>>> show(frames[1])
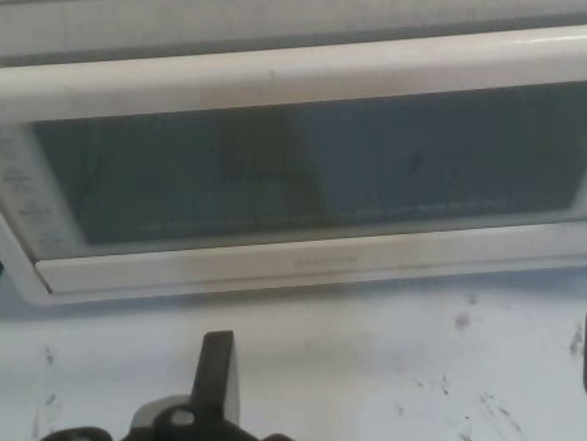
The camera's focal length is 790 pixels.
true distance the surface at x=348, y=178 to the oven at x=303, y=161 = 3.3 cm
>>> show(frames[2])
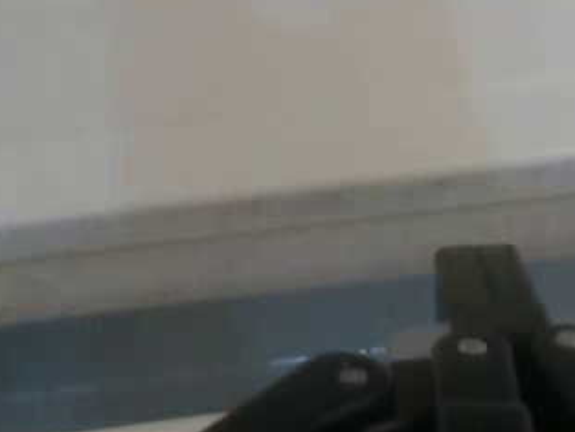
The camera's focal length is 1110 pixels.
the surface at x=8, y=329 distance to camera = 26.9 cm
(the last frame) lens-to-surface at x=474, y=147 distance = 23.5 cm
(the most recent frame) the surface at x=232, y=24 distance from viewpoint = 24.7 cm
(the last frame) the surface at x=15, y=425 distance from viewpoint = 49.1 cm
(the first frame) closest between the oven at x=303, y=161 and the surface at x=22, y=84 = The surface at x=22, y=84
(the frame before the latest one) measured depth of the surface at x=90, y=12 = 35.1 cm
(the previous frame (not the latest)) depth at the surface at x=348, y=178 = 49.7 cm
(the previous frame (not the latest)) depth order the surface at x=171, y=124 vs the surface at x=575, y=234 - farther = The surface at x=575, y=234
